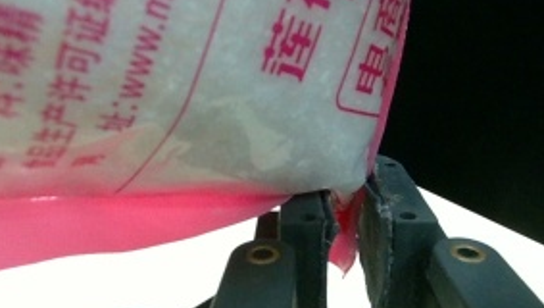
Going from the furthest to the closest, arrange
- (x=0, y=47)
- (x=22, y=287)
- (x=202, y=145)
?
(x=22, y=287)
(x=202, y=145)
(x=0, y=47)

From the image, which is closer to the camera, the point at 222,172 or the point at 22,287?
the point at 222,172

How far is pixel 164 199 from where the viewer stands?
78 millimetres

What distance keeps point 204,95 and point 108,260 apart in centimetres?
18.3

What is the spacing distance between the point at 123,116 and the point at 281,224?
0.113 feet

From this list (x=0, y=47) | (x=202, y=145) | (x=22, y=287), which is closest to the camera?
(x=0, y=47)

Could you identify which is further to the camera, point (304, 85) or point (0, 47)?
point (304, 85)

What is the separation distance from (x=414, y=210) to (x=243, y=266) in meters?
0.04

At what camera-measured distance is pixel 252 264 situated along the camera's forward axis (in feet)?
0.23

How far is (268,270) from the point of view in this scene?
2.68 inches

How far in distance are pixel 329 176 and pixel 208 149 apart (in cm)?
2.7

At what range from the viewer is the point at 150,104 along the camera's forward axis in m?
0.06

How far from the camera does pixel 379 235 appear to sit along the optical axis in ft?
0.27

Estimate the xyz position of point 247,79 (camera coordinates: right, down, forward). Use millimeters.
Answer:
(-4, -12, 68)

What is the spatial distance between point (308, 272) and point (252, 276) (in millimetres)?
16

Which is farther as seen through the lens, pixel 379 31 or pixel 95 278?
pixel 95 278

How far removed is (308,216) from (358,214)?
0.02 m

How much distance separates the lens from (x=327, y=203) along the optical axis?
3.38 inches

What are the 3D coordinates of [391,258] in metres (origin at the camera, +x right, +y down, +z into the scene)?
(0.023, 0.020, 0.077)

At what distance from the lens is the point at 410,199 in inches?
3.34

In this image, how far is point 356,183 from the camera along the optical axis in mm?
91

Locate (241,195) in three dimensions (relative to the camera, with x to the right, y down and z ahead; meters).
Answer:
(-0.006, 0.008, 0.084)

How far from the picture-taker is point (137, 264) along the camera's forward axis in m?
0.22
